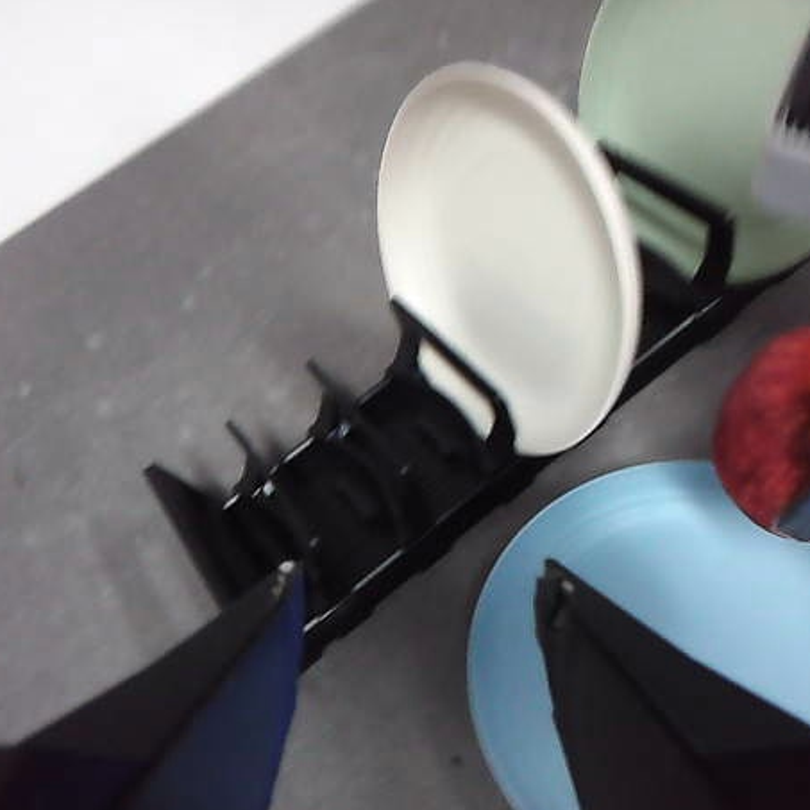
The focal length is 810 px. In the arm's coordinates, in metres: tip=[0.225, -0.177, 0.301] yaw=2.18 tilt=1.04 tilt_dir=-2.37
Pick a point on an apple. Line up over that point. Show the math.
Apple: at (793, 426)
Going straight down, the gripper lands: below the picture
Offset right in the picture ≈ 0.099 m
Offset up in the picture ≈ 0.123 m
Picture right, in the arm's axes = (cos(yaw), sin(yaw)) = (cos(2.18), sin(2.18)) = (-0.572, 0.820)
Picture up, in the arm's axes = (-sin(yaw), cos(yaw)) = (-0.820, -0.572)
Move = offset right × picture right + offset up × picture up = 0.099 × (-0.572, 0.820) + 0.123 × (-0.820, -0.572) = (-0.157, 0.011) m
New position = tip + move = (0.225, -0.177) + (-0.157, 0.011) = (0.068, -0.166) m
Distance to move = √((-0.157)² + 0.011²) = 0.157 m
Lined up before the move (within 0.02 m)? 0.157 ≥ 0.02, so no
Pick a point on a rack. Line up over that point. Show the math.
Rack: at (408, 460)
Going straight down, the gripper lands: below the picture
Offset right in the picture ≈ -0.083 m
Offset up in the picture ≈ 0.221 m
Picture right, in the arm's axes = (cos(yaw), sin(yaw)) = (cos(2.18), sin(2.18)) = (-0.572, 0.820)
Picture up, in the arm's axes = (-sin(yaw), cos(yaw)) = (-0.820, -0.572)
Move = offset right × picture right + offset up × picture up = -0.083 × (-0.572, 0.820) + 0.221 × (-0.820, -0.572) = (-0.134, -0.194) m
New position = tip + move = (0.225, -0.177) + (-0.134, -0.194) = (0.091, -0.371) m
Distance to move = √((-0.134)² + (-0.194)²) = 0.236 m
Lined up before the move (within 0.02 m)? 0.236 ≥ 0.02, so no
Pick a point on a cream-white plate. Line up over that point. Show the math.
Cream-white plate: at (506, 245)
Going straight down, the gripper lands: below the picture
Offset right in the picture ≈ -0.001 m
Offset up in the picture ≈ 0.284 m
Picture right, in the arm's axes = (cos(yaw), sin(yaw)) = (cos(2.18), sin(2.18)) = (-0.572, 0.820)
Picture up, in the arm's axes = (-sin(yaw), cos(yaw)) = (-0.820, -0.572)
Move = offset right × picture right + offset up × picture up = -0.001 × (-0.572, 0.820) + 0.284 × (-0.820, -0.572) = (-0.232, -0.163) m
New position = tip + move = (0.225, -0.177) + (-0.232, -0.163) = (-0.007, -0.340) m
Distance to move = √((-0.232)² + (-0.163)²) = 0.284 m
Lined up before the move (within 0.02 m)? 0.284 ≥ 0.02, so no
